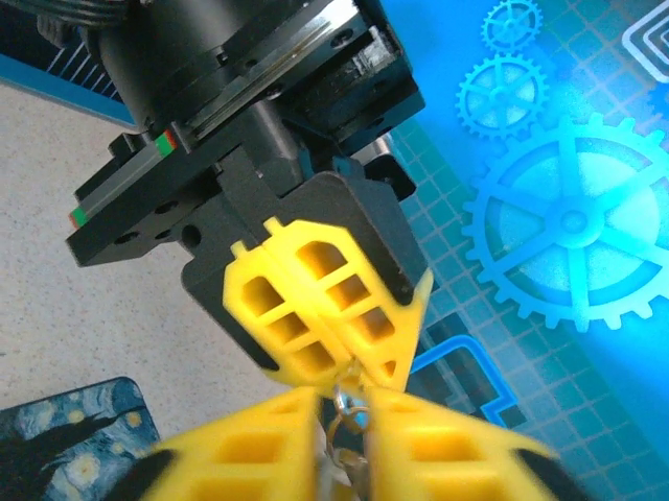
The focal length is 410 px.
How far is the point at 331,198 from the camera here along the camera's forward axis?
0.092 m

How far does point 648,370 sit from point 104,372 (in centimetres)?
64.5

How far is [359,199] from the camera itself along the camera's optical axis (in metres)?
0.092

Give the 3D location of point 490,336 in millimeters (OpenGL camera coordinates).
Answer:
(222, -118, -585)

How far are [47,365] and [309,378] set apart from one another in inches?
15.62

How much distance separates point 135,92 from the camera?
0.351ft

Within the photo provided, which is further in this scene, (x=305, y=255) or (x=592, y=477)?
(x=592, y=477)

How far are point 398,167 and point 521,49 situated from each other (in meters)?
0.528

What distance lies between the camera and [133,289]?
1.737 feet

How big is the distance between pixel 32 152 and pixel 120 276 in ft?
0.655

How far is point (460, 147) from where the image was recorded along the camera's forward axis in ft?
2.015

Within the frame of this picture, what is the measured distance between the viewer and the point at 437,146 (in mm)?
628

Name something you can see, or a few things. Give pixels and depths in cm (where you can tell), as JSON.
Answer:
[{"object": "blue-and-yellow night-sky box", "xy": [74, 437], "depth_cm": 30.5}, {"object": "key", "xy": [363, 476]}, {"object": "wire ring", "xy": [351, 410]}]

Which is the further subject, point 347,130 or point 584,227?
point 584,227

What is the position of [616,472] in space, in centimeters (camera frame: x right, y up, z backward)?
(35.7, -27.8, -51.6)

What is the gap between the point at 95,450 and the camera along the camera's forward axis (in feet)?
1.024

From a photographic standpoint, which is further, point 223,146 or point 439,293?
point 439,293

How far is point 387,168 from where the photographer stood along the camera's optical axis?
18.4cm
